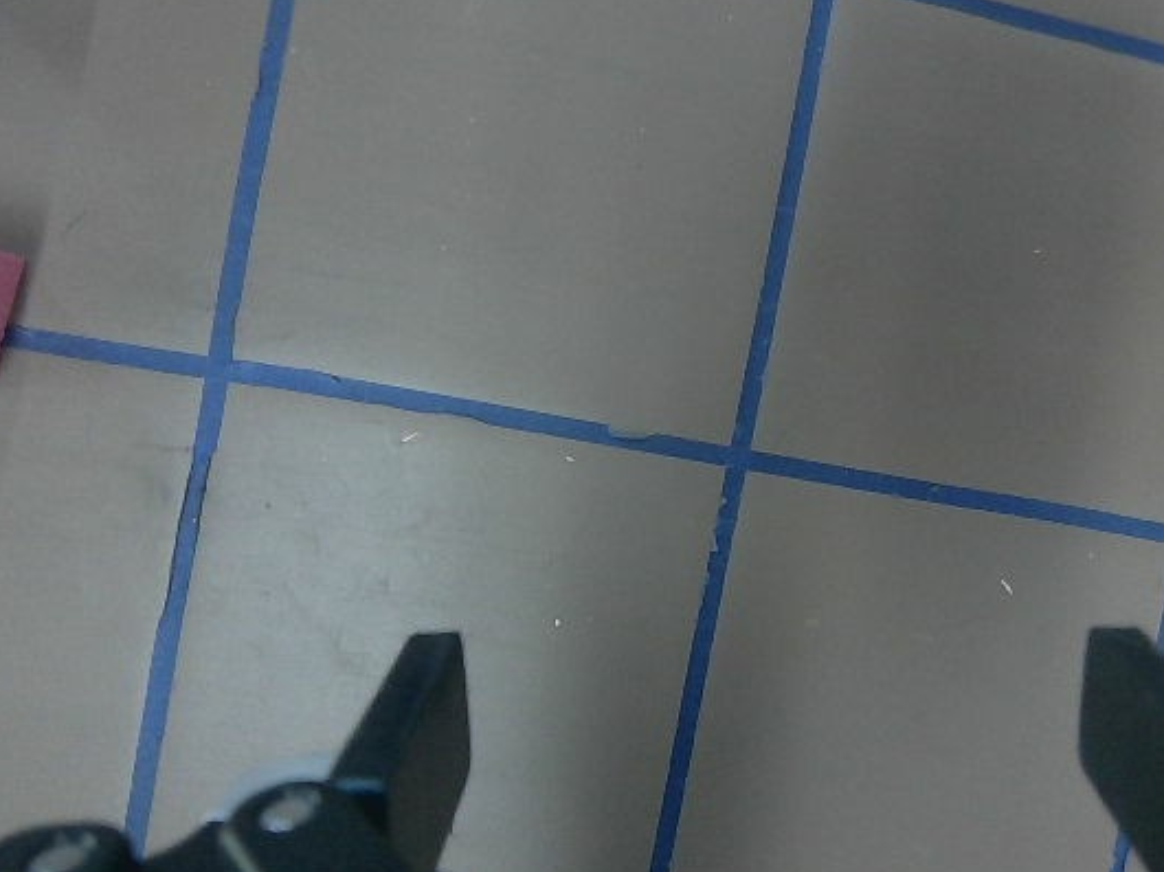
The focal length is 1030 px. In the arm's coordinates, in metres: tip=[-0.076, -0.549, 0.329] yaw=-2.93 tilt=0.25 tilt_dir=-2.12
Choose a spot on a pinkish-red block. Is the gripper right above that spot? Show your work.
Pinkish-red block: at (1, 271)
Spot straight below the gripper: (621, 470)
Error right in the image ≈ -0.258 m
Error up in the image ≈ 0.091 m
Image right, in the arm's axes = (cos(yaw), sin(yaw)) = (cos(-2.93), sin(-2.93)) = (-0.978, -0.210)
Image up, in the arm's axes = (-sin(yaw), cos(yaw)) = (0.210, -0.978)
Move = error right · image right + error up · image up = -0.258 · (-0.978, -0.210) + 0.091 · (0.210, -0.978) = (0.271, -0.035) m
New position = tip + move = (-0.076, -0.549) + (0.271, -0.035) = (0.195, -0.584) m
Distance to move = √(0.271² + (-0.035)²) = 0.273 m
Lined up (within 0.02 m)? 0.273 ≥ 0.02, so no
